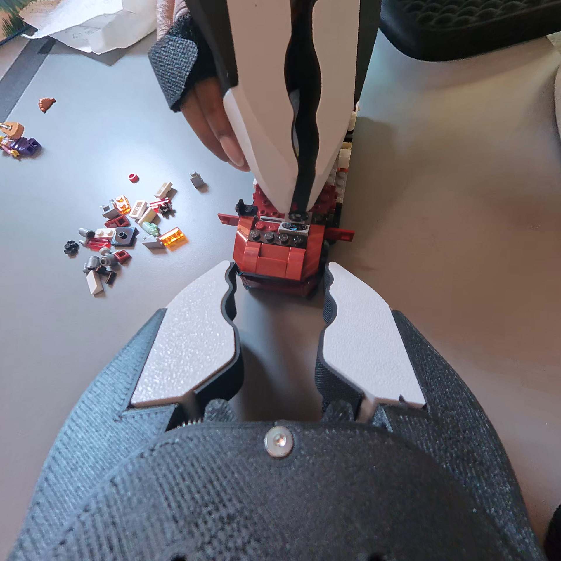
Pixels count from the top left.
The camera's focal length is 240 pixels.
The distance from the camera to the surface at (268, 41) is 9.1 centimeters.
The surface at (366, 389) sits 6.4 centimeters from the camera.
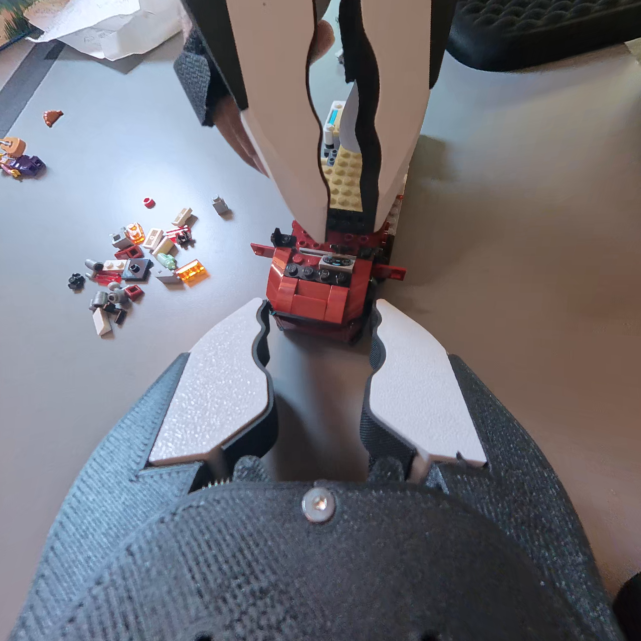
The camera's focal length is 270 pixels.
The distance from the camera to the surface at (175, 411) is 7.1 centimeters.
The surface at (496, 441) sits 6.5 centimeters from the camera.
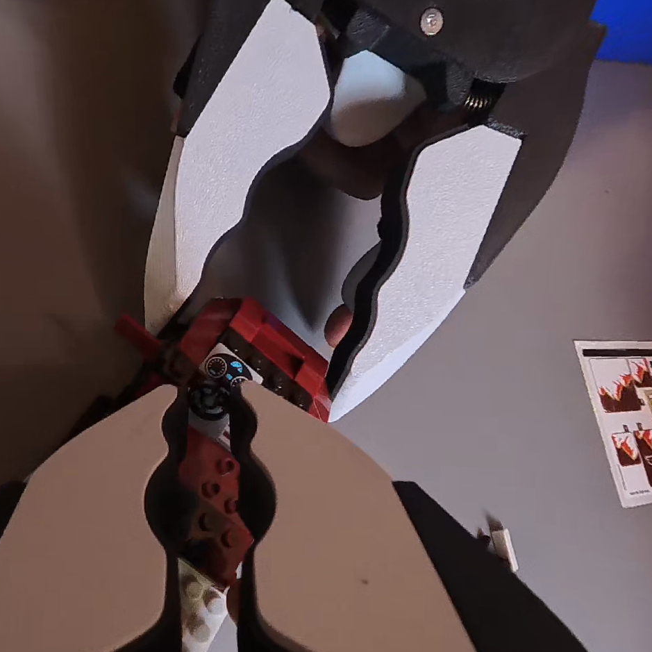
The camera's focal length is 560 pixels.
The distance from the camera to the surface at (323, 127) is 19.6 centimeters.
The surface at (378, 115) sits 19.0 centimeters from the camera.
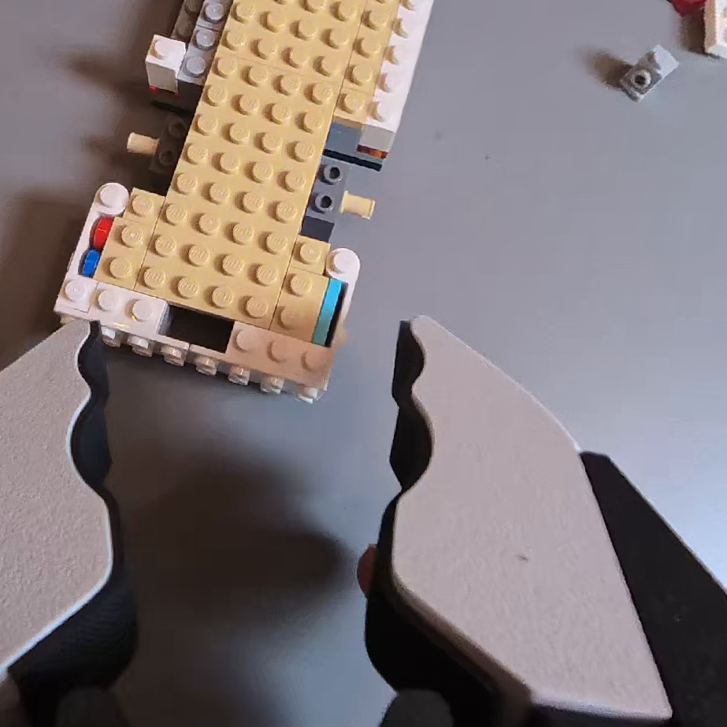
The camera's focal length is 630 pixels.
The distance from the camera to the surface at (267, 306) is 14.4 centimeters.
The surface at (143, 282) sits 13.8 centimeters from the camera.
